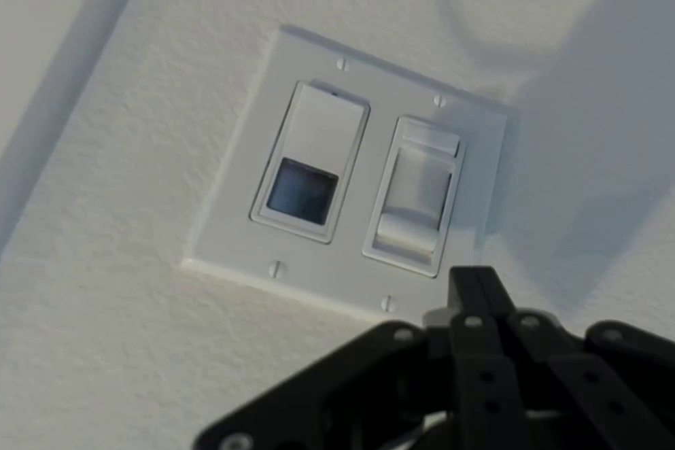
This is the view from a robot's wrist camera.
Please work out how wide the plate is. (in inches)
About 4.5 inches
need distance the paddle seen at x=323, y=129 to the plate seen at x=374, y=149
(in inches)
About 0.9 inches
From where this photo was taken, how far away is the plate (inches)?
About 8.5 inches
